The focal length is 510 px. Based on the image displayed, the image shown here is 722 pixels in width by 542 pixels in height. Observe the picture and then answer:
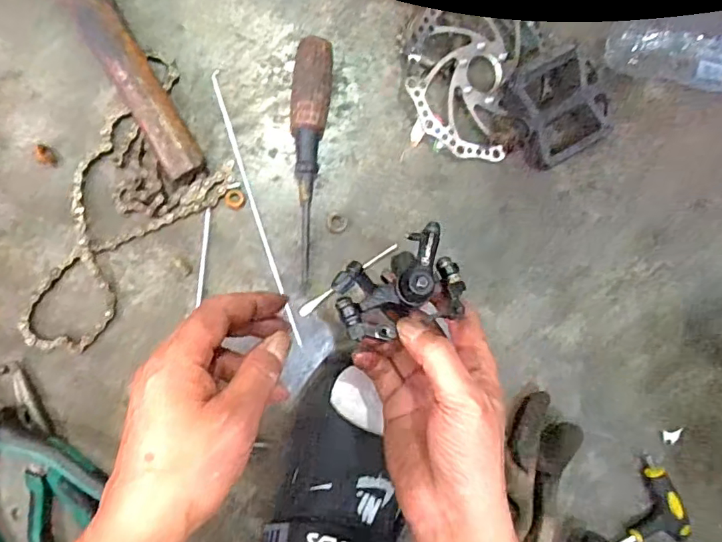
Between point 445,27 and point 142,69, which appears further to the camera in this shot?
point 445,27

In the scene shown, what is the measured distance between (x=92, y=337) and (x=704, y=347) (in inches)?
22.58

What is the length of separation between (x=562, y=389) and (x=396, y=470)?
0.25 meters

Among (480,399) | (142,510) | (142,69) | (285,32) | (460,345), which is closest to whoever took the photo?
(142,510)

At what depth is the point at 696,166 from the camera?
51.9 centimetres

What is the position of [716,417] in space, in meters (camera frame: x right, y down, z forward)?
(0.366, 0.150, 0.528)

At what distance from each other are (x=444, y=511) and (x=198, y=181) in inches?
12.38

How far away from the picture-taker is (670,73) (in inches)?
19.84

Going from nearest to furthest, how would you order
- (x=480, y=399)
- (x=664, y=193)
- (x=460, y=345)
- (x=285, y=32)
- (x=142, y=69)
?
(x=480, y=399) → (x=460, y=345) → (x=142, y=69) → (x=285, y=32) → (x=664, y=193)

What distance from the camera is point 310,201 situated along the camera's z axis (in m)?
0.45

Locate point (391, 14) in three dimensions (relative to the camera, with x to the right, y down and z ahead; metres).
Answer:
(0.027, -0.230, 0.458)

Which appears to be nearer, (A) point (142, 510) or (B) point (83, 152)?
(A) point (142, 510)

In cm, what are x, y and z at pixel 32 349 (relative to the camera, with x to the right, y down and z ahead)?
(-27.2, 6.5, 42.1)

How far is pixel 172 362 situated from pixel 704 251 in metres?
0.52

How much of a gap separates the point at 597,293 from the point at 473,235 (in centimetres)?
14.4

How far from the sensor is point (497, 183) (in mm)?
478

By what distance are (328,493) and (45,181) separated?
338 mm

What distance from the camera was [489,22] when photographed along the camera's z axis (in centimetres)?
46.5

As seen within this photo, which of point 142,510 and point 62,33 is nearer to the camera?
point 142,510

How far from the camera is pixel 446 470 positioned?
29.4 centimetres

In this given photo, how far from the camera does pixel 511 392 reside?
493 millimetres

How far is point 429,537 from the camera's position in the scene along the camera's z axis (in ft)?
0.98

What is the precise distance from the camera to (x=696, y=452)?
0.52m
